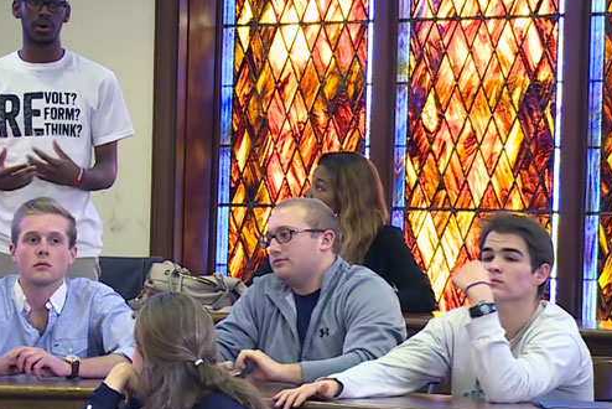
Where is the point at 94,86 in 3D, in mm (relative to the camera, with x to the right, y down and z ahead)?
(-679, -380, 8652)

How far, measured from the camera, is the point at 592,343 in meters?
8.98

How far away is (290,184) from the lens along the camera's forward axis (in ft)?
43.0

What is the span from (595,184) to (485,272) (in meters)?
5.43

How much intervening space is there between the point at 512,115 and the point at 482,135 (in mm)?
178

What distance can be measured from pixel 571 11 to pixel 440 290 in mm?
1457

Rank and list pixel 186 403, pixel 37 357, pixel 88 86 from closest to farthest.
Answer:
pixel 186 403 < pixel 37 357 < pixel 88 86

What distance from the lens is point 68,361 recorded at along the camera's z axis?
712 cm

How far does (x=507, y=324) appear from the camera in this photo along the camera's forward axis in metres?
6.97

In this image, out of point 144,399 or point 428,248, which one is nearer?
point 144,399

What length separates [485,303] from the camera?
21.4 ft

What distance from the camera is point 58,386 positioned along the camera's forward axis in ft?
21.5

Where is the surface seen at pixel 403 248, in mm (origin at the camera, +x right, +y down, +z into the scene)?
(344, 156, 9521)

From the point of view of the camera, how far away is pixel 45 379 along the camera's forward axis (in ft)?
22.6

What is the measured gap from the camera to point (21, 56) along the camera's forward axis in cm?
869

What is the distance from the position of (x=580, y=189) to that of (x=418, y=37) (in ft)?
3.89

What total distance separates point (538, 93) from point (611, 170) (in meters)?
0.51

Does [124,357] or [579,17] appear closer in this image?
[124,357]

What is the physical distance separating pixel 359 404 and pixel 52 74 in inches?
107

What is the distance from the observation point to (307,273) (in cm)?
765

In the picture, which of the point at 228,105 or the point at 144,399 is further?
the point at 228,105

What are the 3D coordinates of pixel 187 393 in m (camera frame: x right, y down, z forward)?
(-0.23, 0.37, 5.29)

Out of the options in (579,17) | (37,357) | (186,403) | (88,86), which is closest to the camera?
(186,403)
